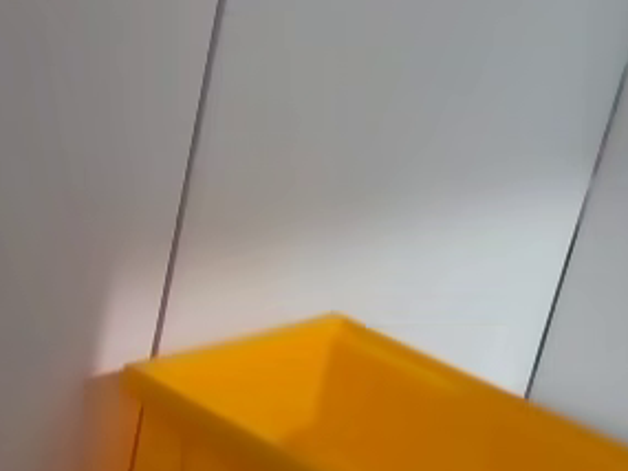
1. Of the spot at pixel (x=69, y=249) and the spot at pixel (x=567, y=97), which has the smaller depth? Return JSON.
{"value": "spot at pixel (x=69, y=249)"}
2. How much farther from the camera is the spot at pixel (x=399, y=377) than the spot at pixel (x=5, y=408) in m? Return JSON.
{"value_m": 0.101}
3. Find the real distance, not the image one, between the spot at pixel (x=146, y=23) and the spot at pixel (x=5, y=408). Use m. Return JSON.
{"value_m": 0.145}
4. How much distance separates the camera from the spot at pixel (x=146, y=23) in m? Return JSON.
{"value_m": 0.465}
